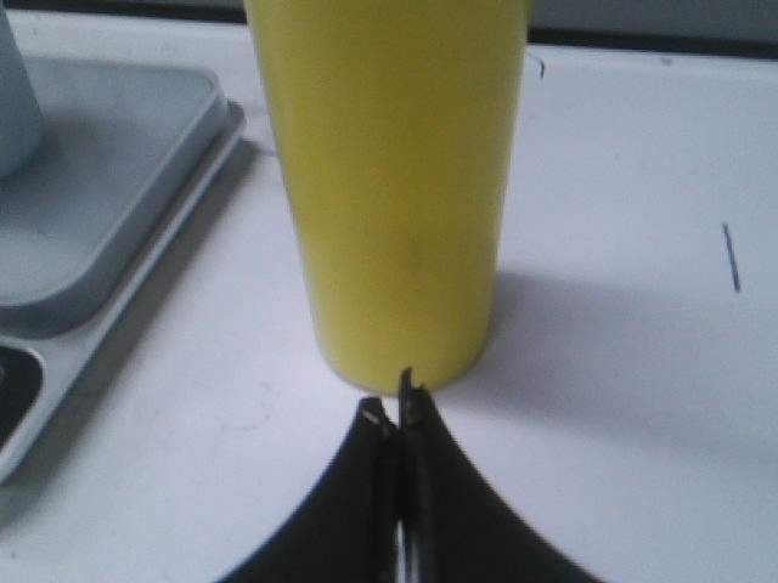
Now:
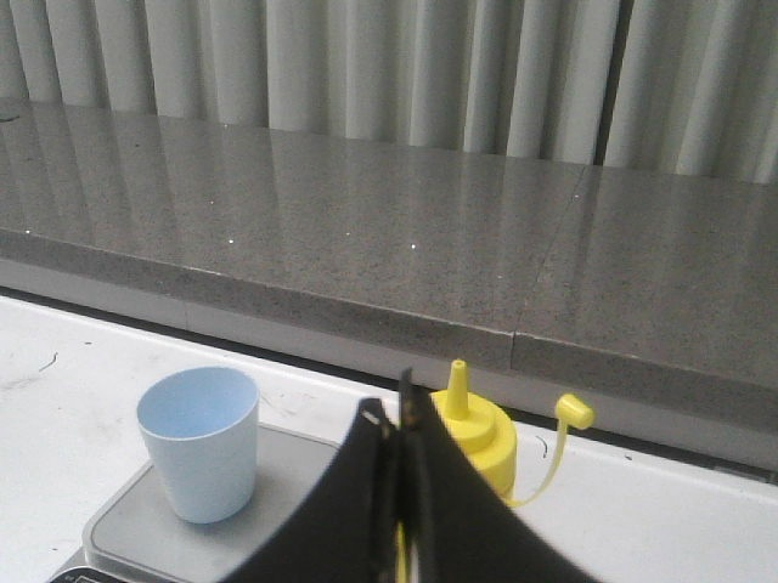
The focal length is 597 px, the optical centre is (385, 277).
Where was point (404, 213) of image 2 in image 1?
out of view
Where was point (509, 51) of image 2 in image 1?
out of view
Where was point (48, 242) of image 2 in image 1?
out of view
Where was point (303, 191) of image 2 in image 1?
out of view
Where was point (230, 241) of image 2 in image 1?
out of view
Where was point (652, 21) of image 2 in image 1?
out of view
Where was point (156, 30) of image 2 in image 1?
out of view
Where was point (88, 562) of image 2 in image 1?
out of view
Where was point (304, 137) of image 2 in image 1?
out of view
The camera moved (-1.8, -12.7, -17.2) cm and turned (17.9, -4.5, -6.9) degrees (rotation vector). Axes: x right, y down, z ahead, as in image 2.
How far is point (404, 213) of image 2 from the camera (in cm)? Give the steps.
In image 1: out of view, so can't triangulate
Depth by eye ≈ 80.4 cm
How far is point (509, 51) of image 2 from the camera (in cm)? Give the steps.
In image 1: out of view, so can't triangulate
Depth by eye ≈ 106.6 cm
